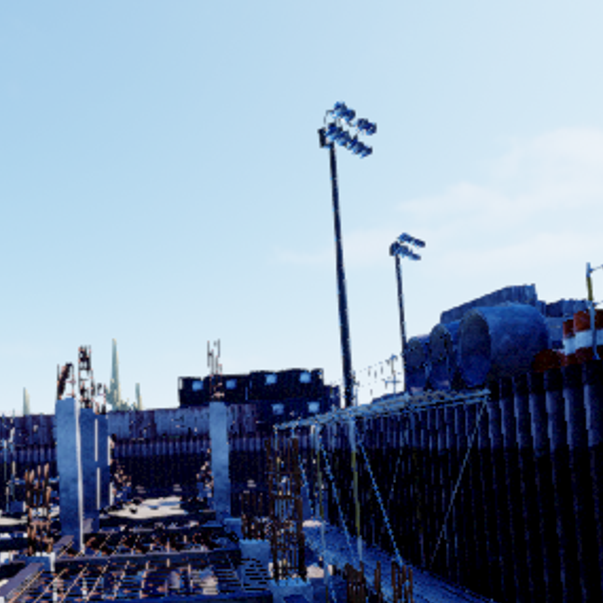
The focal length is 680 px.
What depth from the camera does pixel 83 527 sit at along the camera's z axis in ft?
67.7

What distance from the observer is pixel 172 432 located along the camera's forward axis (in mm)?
50958

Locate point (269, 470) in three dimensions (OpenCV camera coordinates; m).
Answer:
(-0.55, 2.81, 10.81)

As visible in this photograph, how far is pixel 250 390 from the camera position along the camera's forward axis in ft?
185

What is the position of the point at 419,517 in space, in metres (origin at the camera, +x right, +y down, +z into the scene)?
(2.76, 5.26, 16.19)

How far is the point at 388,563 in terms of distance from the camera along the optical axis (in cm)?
1694

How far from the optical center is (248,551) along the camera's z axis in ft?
49.1

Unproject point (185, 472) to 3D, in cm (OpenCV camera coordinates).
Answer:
(-872, 1284, 4808)

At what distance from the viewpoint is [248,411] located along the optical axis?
52456mm

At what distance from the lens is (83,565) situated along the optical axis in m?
14.3

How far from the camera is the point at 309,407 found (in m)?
53.5

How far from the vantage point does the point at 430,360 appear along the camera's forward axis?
57.4ft
